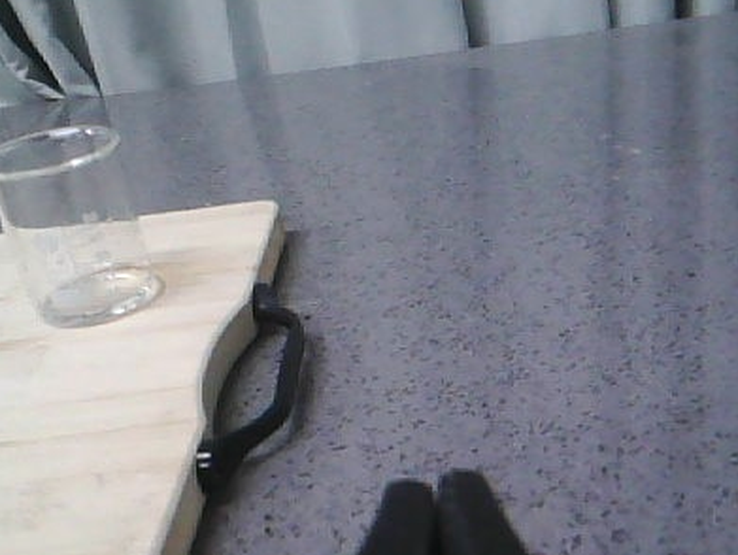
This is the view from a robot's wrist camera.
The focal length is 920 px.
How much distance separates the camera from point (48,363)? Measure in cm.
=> 32.2 centimetres
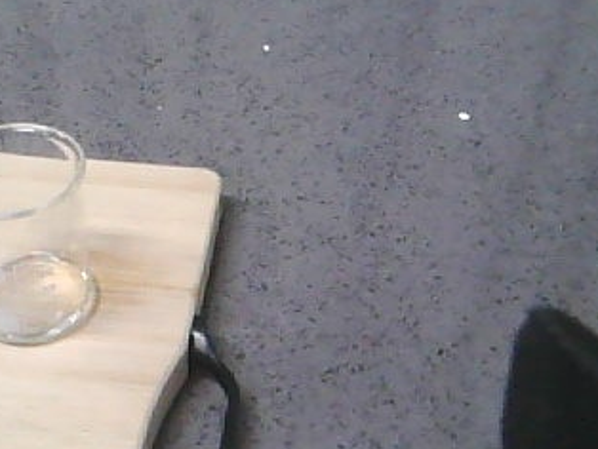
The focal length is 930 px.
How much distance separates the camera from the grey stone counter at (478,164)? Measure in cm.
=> 44.0 centimetres
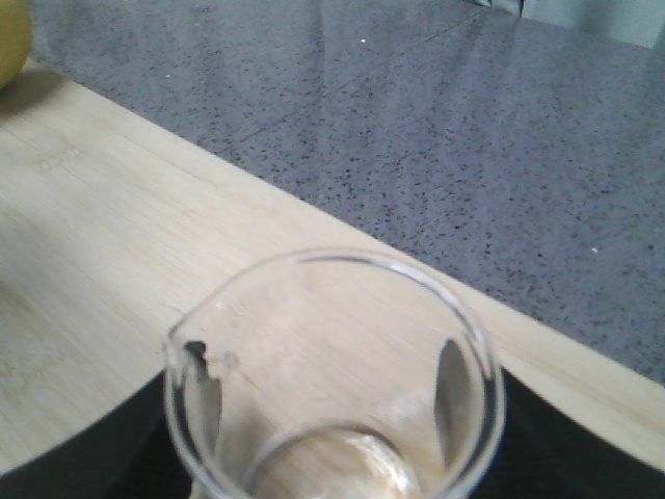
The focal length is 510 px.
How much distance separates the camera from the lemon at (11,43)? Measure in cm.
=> 24.7 centimetres
